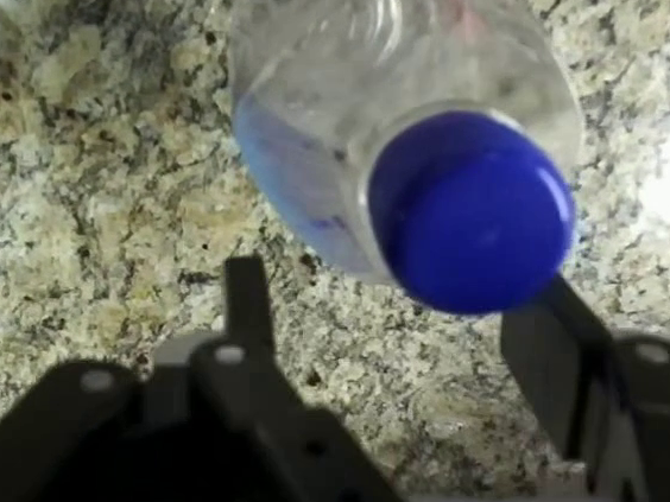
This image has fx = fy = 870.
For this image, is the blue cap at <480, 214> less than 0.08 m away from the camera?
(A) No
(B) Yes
(A)
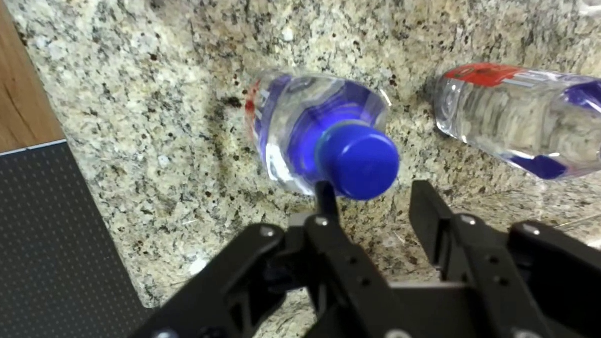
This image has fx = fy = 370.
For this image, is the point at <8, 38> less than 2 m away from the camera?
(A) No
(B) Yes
(B)
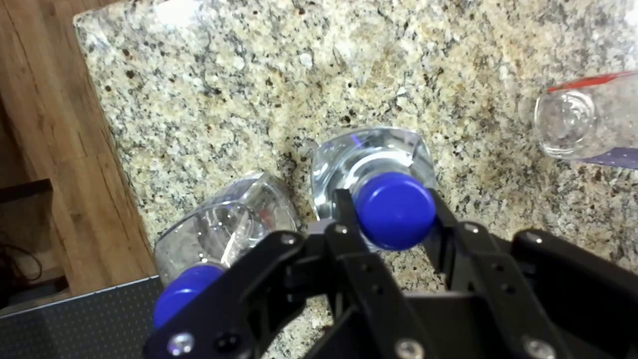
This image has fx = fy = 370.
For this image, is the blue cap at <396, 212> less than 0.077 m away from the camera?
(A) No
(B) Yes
(A)
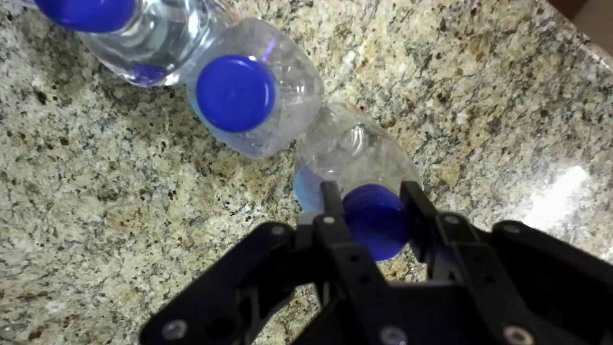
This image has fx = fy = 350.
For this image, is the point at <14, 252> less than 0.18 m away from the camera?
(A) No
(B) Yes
(A)
